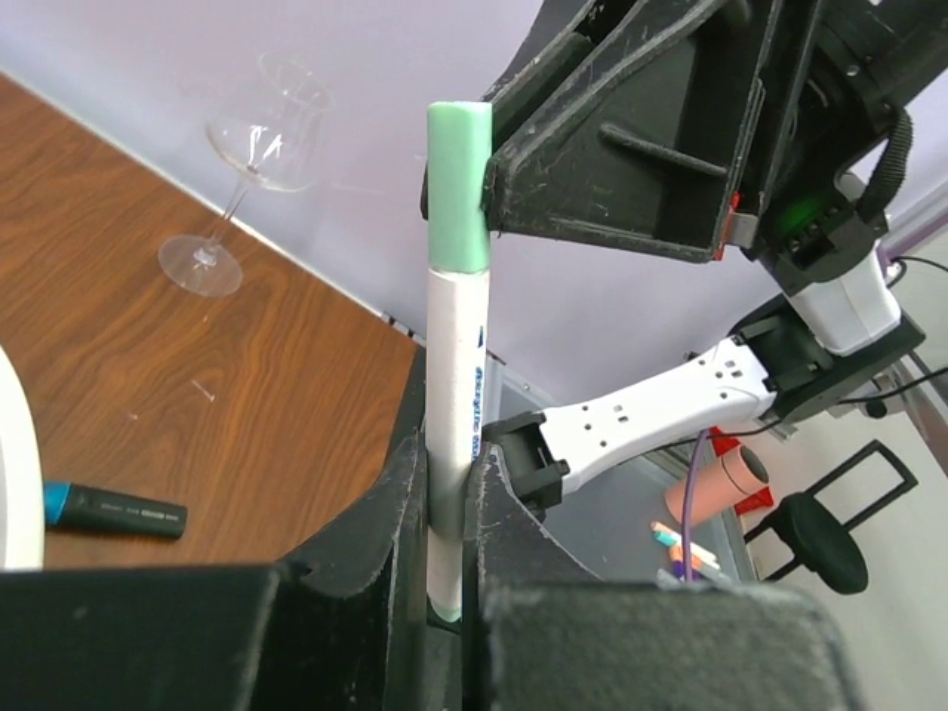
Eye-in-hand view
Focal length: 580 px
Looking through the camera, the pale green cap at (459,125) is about 10 cm away.
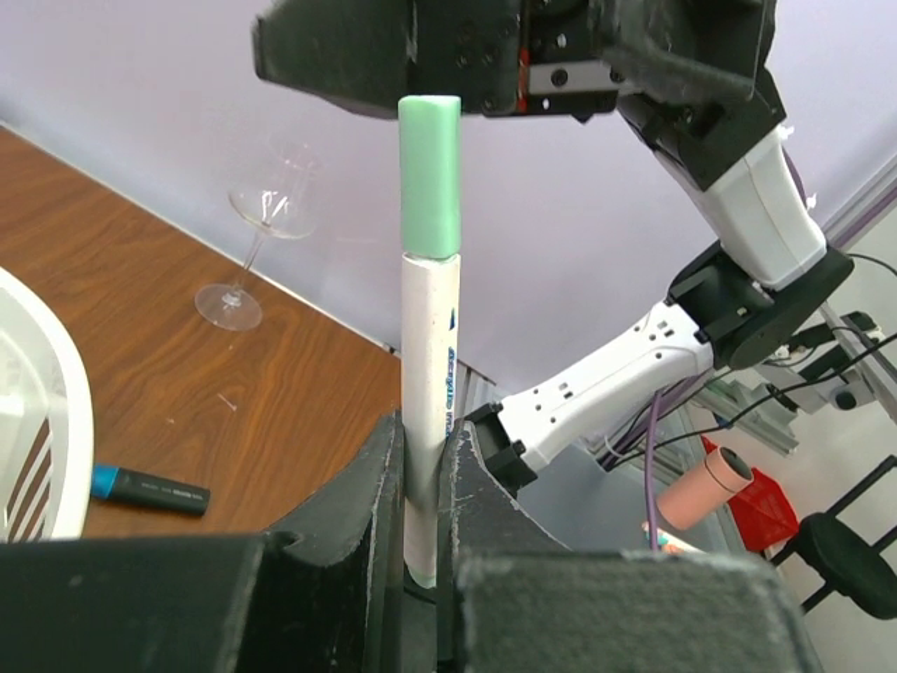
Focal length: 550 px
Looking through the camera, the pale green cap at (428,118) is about 10 cm away.
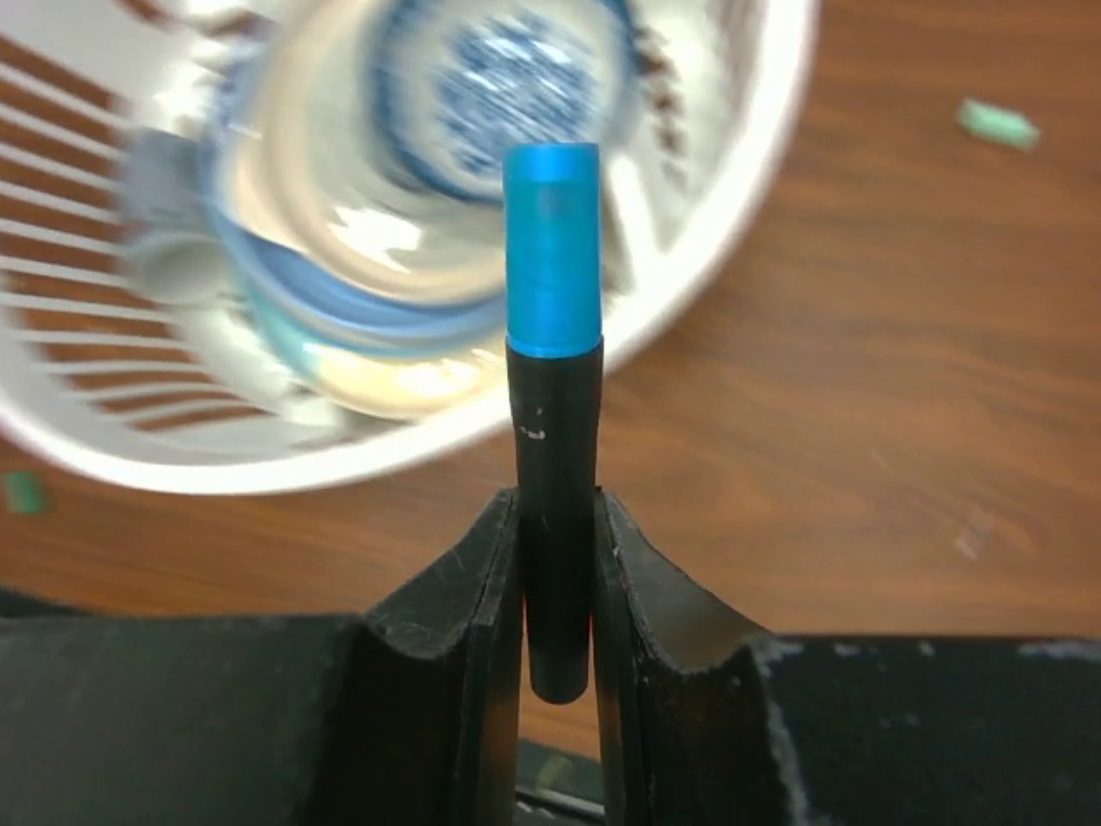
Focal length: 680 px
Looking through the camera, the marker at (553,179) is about 9 cm away.
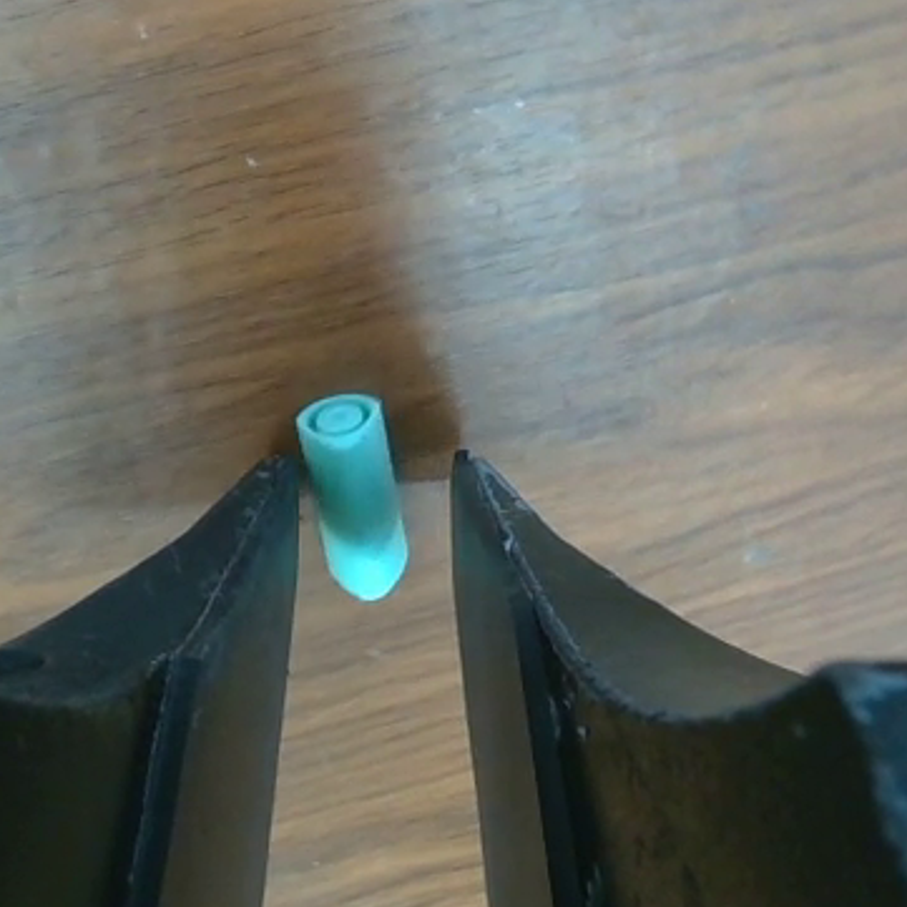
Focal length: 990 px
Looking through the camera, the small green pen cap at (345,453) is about 14 cm away.
